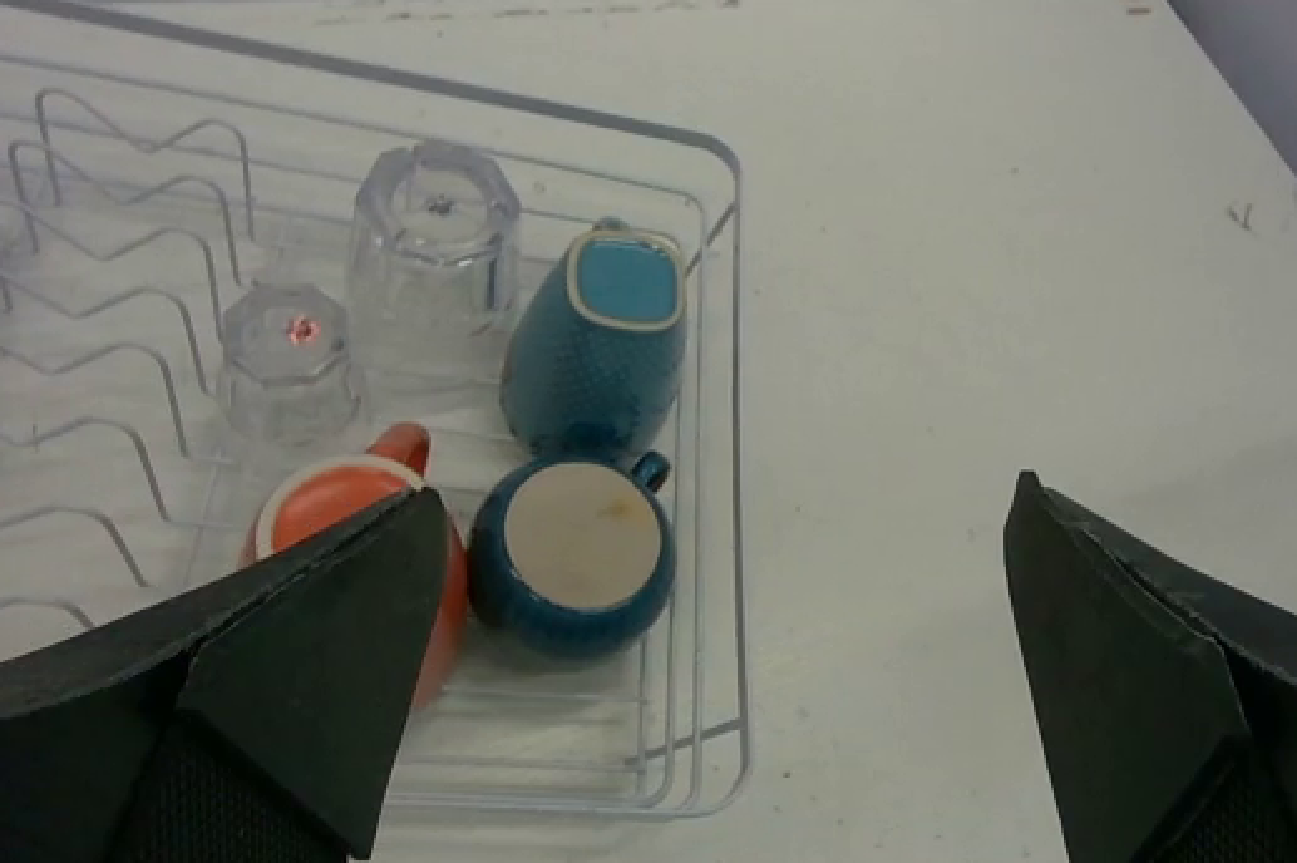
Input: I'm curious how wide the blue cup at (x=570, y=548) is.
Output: around 0.078 m
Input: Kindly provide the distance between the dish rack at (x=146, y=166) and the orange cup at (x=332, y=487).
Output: around 0.287 m
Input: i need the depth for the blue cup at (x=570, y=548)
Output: around 0.377 m
